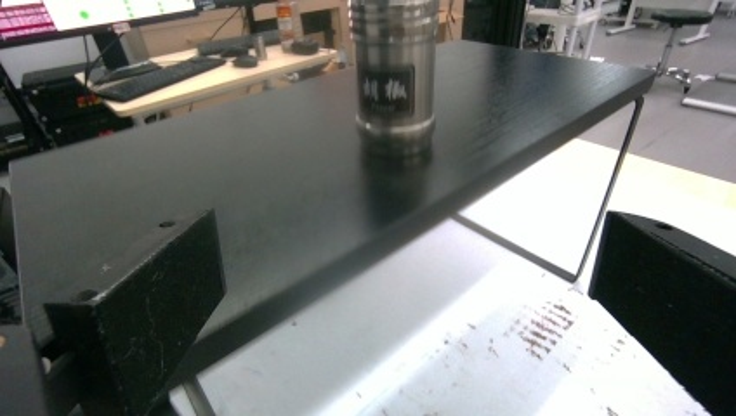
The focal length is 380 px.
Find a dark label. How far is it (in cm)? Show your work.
Location: (384, 84)
Opposite edges: (360, 91), (412, 91)
Span in pixels = 412 - 360 = 52 px
Physical span: about 2.5 cm
Depth = focal length * physical span / span in pixels = 380 * 2.5 / 52 = 18.3 cm
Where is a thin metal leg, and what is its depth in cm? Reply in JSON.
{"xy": [639, 99], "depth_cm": 29.2}
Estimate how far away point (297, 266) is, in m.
0.134
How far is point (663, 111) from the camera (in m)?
2.317
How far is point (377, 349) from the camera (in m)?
0.351
